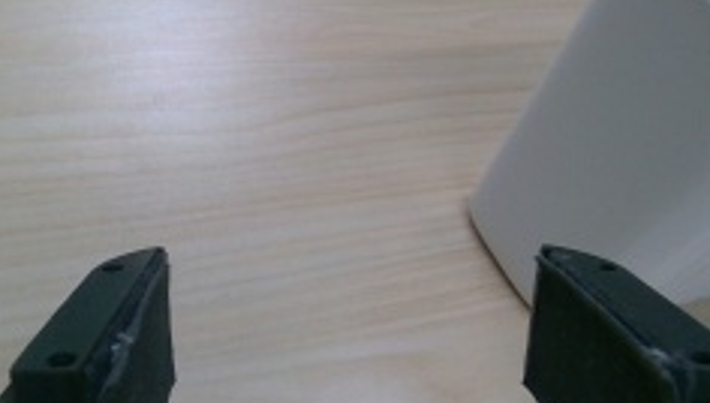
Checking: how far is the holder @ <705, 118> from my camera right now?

about 17.1 cm

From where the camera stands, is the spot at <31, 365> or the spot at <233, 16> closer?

the spot at <31, 365>

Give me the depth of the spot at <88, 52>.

about 24.5 cm

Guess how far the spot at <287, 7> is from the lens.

about 31.0 cm

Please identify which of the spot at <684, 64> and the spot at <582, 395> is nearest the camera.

the spot at <582, 395>

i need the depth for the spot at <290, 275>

about 20.7 cm

